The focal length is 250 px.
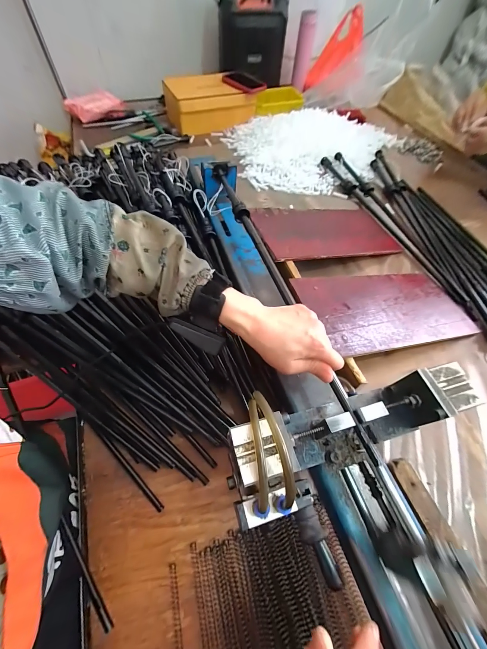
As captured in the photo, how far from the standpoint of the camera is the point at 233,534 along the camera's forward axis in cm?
30.3

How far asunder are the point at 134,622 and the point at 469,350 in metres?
0.655

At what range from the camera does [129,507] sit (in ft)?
1.017

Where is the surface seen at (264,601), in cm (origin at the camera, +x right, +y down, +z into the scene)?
(2.3, 32.2, 26.4)

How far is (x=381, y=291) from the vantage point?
0.505 metres

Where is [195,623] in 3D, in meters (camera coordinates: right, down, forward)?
(-0.056, 0.343, 0.256)

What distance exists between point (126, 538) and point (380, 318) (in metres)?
0.509

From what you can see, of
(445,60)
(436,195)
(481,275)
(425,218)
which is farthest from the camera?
(445,60)

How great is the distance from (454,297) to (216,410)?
559 millimetres

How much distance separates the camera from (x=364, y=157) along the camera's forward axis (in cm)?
85.4

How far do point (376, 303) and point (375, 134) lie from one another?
77.3 cm

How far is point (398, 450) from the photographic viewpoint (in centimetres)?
37.9

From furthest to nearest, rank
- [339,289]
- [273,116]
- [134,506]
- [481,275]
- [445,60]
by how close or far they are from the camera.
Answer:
[445,60], [273,116], [481,275], [339,289], [134,506]

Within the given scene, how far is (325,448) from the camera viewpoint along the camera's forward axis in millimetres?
298

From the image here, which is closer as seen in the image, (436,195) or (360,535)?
(360,535)

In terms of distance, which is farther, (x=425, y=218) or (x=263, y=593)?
(x=425, y=218)

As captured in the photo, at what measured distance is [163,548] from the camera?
0.290 meters

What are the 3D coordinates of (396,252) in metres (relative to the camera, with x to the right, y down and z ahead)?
(0.364, -0.167, 0.632)

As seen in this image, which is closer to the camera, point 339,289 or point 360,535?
point 360,535

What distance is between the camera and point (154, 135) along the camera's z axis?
87.5 cm

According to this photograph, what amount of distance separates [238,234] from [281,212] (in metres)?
0.154

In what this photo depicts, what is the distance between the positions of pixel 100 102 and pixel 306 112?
72.2 cm

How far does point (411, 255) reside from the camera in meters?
0.631
